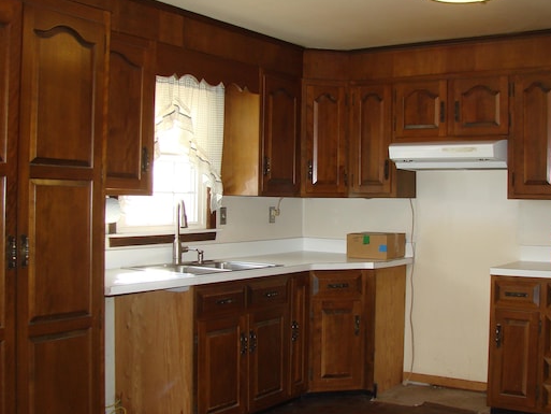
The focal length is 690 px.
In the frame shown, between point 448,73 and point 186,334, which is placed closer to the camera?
point 186,334

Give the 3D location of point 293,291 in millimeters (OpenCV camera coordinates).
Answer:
(115, 533, 4329)

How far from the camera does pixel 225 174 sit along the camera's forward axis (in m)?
4.61

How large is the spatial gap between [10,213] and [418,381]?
10.8 ft

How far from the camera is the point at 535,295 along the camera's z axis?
159 inches

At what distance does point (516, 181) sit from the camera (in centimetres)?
433

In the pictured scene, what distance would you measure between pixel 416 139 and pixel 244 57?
1.28m

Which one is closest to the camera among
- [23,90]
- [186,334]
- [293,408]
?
[23,90]

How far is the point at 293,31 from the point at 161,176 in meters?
1.25

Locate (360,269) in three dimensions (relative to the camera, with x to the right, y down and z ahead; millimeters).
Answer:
(560, 411, 4528)

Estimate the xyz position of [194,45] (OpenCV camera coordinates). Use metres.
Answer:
(-0.46, -0.93, 3.99)

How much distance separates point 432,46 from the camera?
181 inches

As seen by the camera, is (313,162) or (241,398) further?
(313,162)

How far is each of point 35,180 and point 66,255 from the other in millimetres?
345

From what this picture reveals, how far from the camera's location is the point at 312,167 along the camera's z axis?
15.8ft

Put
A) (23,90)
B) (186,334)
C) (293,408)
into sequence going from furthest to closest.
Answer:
(293,408)
(186,334)
(23,90)

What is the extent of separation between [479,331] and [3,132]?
11.2 ft

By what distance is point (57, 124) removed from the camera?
290 centimetres

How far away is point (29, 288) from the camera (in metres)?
2.82

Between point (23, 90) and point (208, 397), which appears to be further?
point (208, 397)

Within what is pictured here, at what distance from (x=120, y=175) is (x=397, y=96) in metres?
2.11

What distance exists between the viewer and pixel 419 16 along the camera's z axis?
157 inches

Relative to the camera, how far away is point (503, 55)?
4.39 meters
